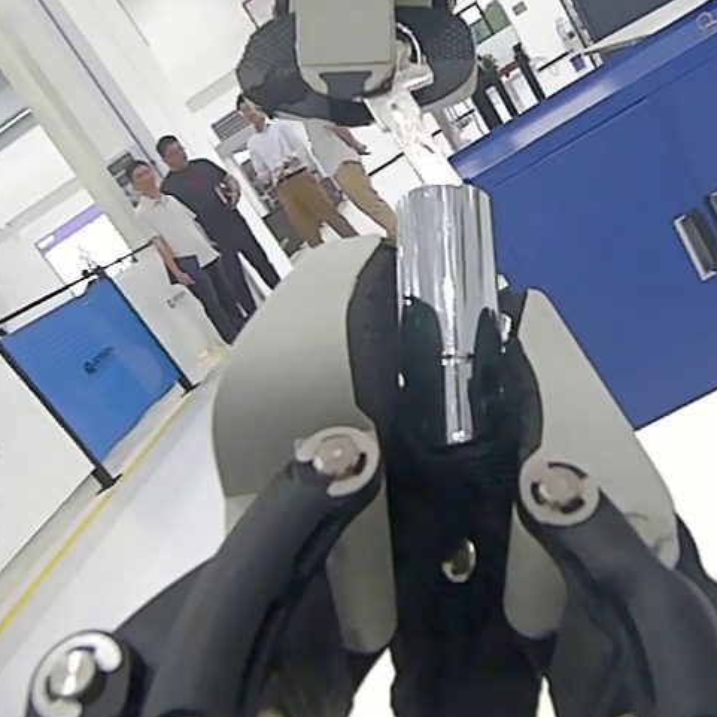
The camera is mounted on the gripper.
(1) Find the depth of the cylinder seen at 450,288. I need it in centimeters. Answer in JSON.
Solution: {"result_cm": 12.1}
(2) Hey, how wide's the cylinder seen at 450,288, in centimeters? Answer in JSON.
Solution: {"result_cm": 1.7}
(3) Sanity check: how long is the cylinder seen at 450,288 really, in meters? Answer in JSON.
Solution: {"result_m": 0.045}
